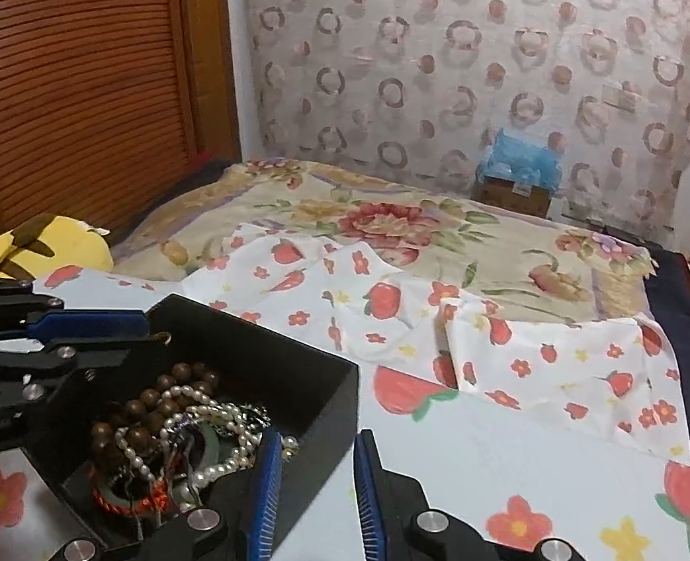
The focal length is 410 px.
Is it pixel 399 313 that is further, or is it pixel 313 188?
pixel 313 188

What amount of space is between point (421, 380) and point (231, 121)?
2.195m

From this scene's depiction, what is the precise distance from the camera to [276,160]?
1384 millimetres

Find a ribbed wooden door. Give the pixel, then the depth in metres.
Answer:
(22,62), 0.604 metres

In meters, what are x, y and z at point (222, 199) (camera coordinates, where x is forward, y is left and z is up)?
(1.118, 0.344, 0.239)

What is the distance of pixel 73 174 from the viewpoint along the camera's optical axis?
2.741 feet

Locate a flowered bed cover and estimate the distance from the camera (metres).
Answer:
[419, 227], 1.074 metres

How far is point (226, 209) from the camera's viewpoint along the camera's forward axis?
3.519ft

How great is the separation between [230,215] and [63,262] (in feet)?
1.698

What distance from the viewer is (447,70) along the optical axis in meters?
1.668

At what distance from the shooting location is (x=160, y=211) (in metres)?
1.026

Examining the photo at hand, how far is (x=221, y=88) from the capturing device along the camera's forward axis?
193.3cm

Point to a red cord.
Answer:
[122, 502]

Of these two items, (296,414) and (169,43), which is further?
(169,43)

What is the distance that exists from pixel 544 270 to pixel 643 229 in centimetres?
113.3

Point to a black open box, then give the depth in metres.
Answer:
(320, 386), 0.188 metres

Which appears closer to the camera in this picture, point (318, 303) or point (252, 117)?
point (318, 303)

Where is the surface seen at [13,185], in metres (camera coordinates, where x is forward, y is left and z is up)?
(0.679, 0.734, 0.252)

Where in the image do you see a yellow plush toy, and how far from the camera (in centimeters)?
(49, 247), 58.0 centimeters

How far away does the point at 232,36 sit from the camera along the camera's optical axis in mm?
1886

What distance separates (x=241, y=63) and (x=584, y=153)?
5.837ft

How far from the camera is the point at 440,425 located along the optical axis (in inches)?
8.44
